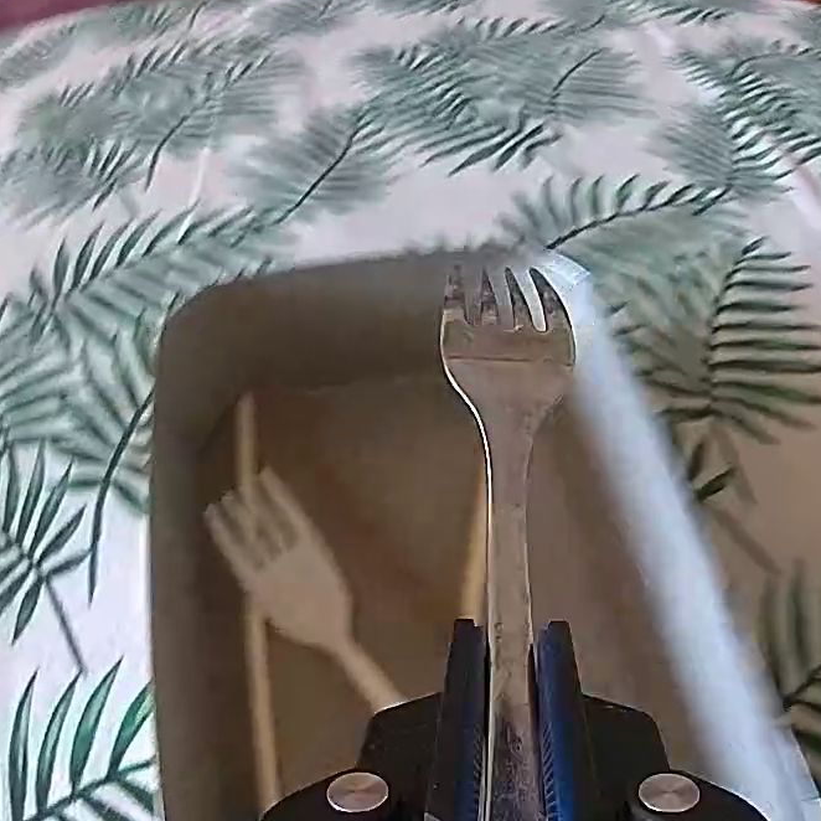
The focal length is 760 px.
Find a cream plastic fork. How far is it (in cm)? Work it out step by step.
Location: (275, 553)
Endpoints: (271, 625), (344, 576)
Apparent span = √((344 - 271)² + (625 - 576)²) = 88 px
Actual span ≈ 2.4 cm
Depth = focal length · actual span / apparent span = 760 · 2.4 / 88 = 20.7 cm
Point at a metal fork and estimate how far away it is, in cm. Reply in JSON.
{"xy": [510, 363], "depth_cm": 16.0}
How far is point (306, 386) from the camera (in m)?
0.237
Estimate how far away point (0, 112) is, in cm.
35.7
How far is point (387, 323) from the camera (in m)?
0.224
